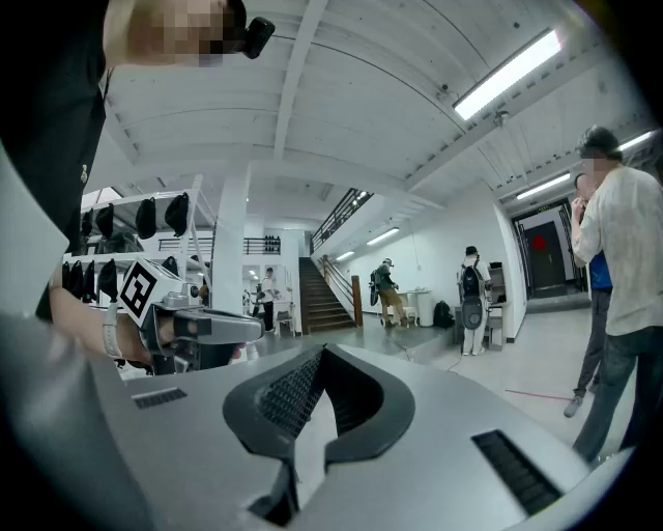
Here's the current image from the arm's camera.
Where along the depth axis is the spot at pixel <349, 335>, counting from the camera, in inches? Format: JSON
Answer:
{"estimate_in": 123.1}
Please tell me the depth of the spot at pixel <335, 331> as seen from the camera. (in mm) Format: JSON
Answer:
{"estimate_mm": 3585}
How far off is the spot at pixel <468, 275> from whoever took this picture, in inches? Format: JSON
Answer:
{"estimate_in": 71.7}
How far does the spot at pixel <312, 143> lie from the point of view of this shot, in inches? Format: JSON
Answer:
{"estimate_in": 64.1}
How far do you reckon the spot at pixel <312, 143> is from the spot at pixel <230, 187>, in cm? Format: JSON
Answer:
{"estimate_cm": 109.7}
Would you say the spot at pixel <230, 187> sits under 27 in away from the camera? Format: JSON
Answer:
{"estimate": false}
